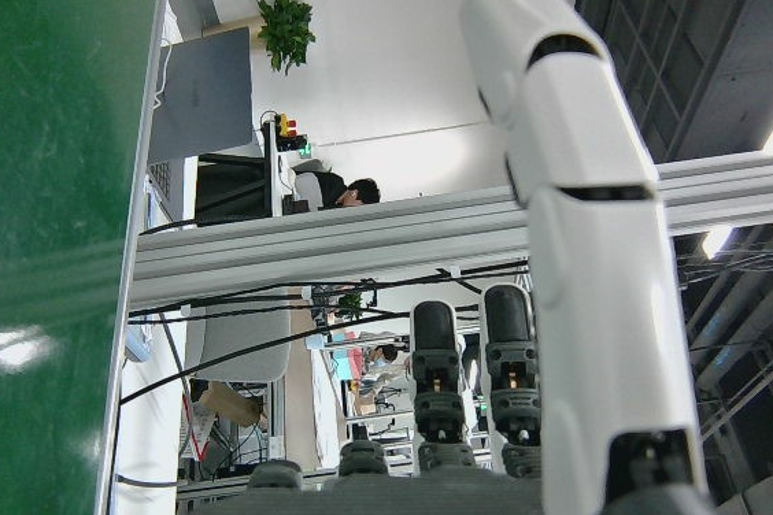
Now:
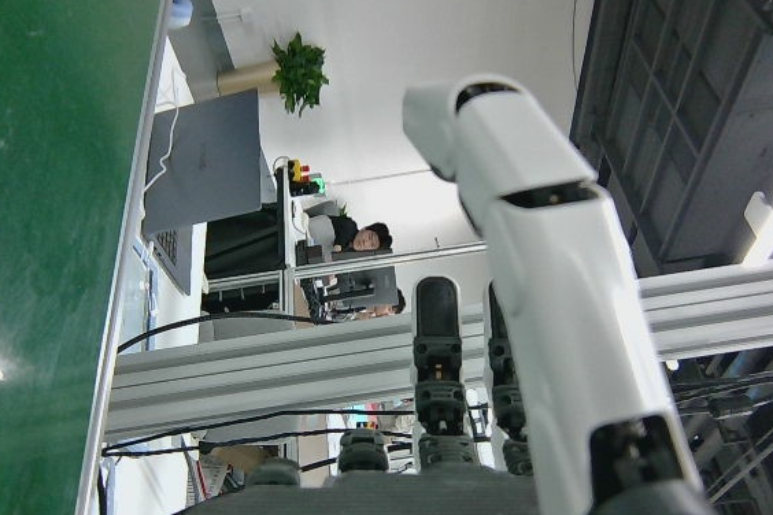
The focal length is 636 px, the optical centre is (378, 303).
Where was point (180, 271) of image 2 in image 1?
[173, 207]
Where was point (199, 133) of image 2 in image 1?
[192, 70]
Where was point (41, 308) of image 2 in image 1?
[92, 143]
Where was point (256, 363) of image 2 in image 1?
[259, 242]
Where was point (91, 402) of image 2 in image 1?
[128, 234]
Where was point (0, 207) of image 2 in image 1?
[62, 50]
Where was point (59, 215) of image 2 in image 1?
[101, 74]
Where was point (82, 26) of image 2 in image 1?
out of view
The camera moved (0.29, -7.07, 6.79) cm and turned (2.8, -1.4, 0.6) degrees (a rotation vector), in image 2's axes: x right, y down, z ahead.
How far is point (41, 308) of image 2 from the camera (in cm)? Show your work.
Match in image 1: (92, 143)
Lens distortion: small
Corrected for the turn = (92, 143) rotated by (-2.8, 1.4, -0.6) degrees = (112, 180)
Shift in y = 180 - 308 = -128 px
Pixels from centre = 180 - 303 = -123 px
Depth = (focal length × move down - pixels from centre × move ahead) / shift = (636 × (-7.07) - (-123) × 6.79) / (-128) = (-4496.52 - (-835.17)) / (-128) = -3661.35 / (-128) = 28.6 cm
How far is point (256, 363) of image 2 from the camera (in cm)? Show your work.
Match in image 1: (259, 242)
Lens distortion: small
Corrected for the turn = (259, 242) rotated by (-2.8, 1.4, -0.6) degrees = (275, 275)
Shift in y = 275 - 363 = -88 px
Pixels from centre = 275 - 303 = -28 px
Depth = (focal length × move down - pixels from centre × move ahead) / shift = (636 × (-7.07) - (-28) × 6.79) / (-88) = (-4496.52 - (-190.12)) / (-88) = -4306.4 / (-88) = 48.9 cm
